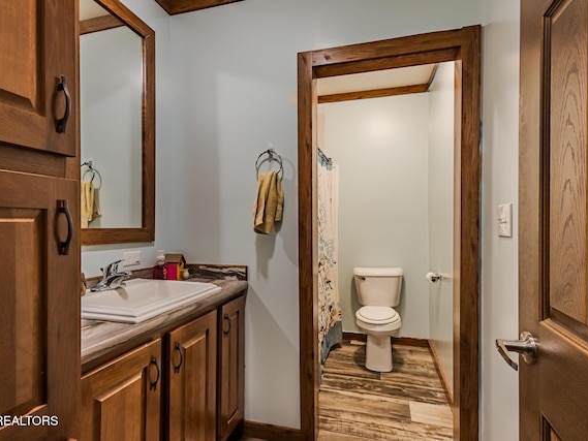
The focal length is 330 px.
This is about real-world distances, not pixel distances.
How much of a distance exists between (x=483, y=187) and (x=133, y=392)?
1639 mm

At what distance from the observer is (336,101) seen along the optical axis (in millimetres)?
3410

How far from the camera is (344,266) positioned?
3419 mm

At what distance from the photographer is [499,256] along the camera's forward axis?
1.33 metres

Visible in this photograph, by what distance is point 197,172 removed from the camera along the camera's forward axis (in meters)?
2.04

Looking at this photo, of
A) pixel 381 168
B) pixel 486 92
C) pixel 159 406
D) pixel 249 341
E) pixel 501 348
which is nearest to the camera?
pixel 501 348

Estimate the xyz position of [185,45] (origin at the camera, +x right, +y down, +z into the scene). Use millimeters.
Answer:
(-670, -1079, 2070)

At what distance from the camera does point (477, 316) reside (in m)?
1.57

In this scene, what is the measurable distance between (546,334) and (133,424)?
121 centimetres

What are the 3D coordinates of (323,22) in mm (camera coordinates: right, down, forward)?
(163, -1073, 1809)

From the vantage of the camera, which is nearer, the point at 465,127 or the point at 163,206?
the point at 465,127

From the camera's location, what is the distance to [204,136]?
6.65 feet

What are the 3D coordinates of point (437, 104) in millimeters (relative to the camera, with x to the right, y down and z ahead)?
(1152, -928, 2676)

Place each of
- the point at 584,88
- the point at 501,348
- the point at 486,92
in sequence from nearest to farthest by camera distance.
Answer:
the point at 584,88
the point at 501,348
the point at 486,92

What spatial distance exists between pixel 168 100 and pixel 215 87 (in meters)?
0.32

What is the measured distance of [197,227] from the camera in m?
2.05

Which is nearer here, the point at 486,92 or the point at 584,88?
the point at 584,88

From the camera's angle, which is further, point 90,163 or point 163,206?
point 163,206

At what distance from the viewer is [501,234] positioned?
1.29m

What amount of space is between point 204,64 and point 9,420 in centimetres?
193

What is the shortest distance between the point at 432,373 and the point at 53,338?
9.04 feet

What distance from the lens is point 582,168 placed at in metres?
0.59

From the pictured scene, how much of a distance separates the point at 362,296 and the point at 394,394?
980 millimetres
